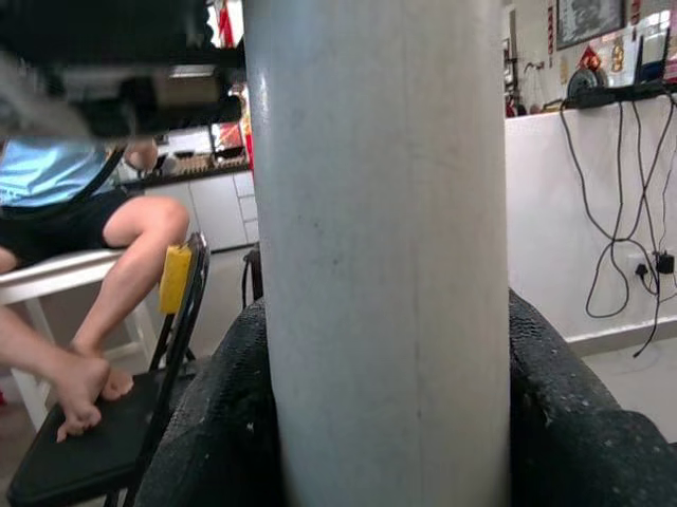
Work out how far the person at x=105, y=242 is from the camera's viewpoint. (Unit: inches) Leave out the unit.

41.5

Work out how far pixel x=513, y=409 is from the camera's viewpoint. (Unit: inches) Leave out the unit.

2.4

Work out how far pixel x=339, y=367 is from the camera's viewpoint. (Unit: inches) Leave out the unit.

2.1

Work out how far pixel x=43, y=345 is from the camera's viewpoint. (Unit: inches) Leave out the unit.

35.1

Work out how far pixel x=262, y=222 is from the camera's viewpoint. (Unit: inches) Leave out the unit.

2.4

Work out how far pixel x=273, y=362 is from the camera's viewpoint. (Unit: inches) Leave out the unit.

2.4

